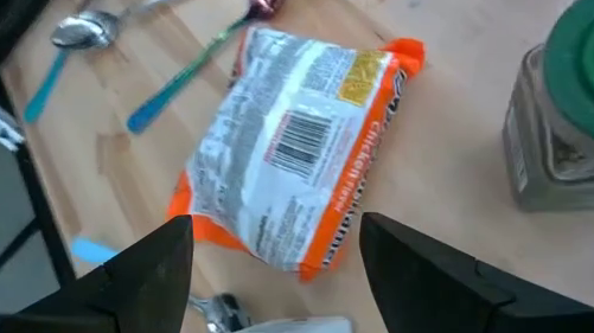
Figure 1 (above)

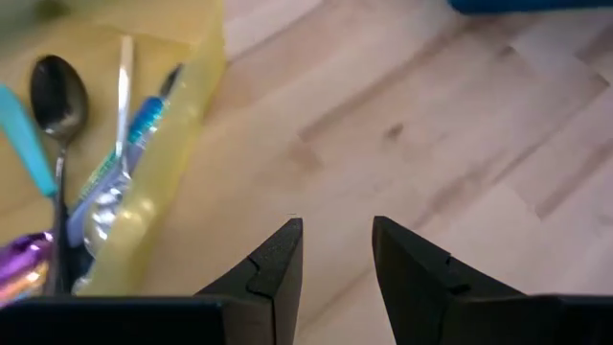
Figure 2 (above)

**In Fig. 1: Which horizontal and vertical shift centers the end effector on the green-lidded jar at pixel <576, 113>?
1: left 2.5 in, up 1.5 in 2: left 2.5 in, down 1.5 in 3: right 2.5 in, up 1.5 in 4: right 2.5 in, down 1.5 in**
3

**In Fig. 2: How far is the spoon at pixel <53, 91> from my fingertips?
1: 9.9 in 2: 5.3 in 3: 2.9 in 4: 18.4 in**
1

